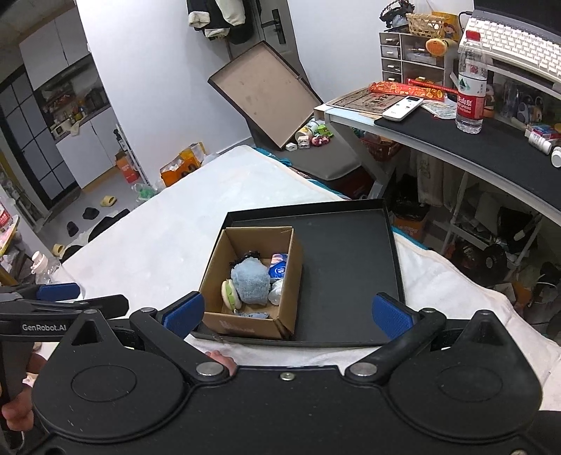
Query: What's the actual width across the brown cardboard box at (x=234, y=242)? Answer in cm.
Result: I'd put it at 18.1 centimeters.
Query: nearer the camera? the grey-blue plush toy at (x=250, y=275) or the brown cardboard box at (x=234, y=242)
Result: That would be the grey-blue plush toy.
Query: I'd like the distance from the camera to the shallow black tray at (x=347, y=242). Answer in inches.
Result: Somewhere near 23.0 inches.
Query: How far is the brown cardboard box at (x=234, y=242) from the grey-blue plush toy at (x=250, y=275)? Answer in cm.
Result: Best guess: 12.2 centimeters.
